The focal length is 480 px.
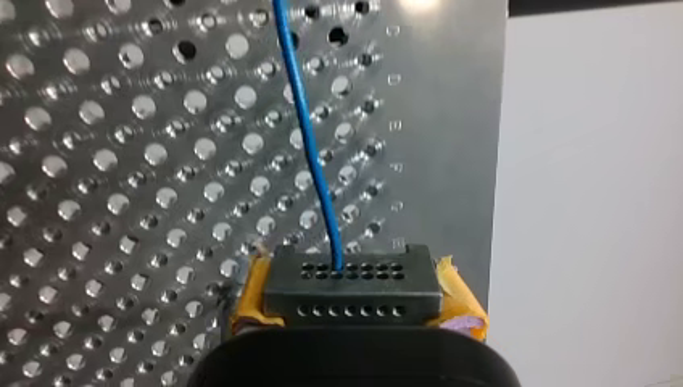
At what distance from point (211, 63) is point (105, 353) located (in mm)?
151

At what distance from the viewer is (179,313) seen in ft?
0.774

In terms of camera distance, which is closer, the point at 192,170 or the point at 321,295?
the point at 321,295

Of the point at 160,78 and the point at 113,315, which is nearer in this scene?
the point at 160,78

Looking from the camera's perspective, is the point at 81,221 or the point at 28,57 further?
the point at 81,221

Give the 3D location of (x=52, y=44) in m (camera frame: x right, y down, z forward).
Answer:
(-0.108, -0.060, 0.180)

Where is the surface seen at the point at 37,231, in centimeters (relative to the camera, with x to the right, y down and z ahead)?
(-13.0, 1.0, 20.8)

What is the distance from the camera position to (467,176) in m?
0.231

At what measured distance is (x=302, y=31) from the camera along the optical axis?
19.2 cm

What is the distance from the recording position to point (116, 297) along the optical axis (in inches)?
8.93

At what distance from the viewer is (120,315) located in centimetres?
23.1

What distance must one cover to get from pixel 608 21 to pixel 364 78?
0.489 ft

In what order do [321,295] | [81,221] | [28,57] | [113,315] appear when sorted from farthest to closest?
[113,315] > [81,221] > [28,57] > [321,295]

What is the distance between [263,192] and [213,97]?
0.046 m

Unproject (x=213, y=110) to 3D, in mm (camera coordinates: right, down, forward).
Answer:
(-53, -40, 199)

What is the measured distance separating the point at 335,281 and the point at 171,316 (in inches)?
5.93

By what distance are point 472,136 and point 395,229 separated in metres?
0.057

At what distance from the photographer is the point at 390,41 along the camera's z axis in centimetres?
19.9

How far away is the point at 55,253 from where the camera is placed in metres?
0.213

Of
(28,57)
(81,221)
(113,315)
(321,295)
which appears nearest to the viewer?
(321,295)

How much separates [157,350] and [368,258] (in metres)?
0.166

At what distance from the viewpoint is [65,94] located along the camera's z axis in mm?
188

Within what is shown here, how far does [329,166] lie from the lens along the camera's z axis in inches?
8.56
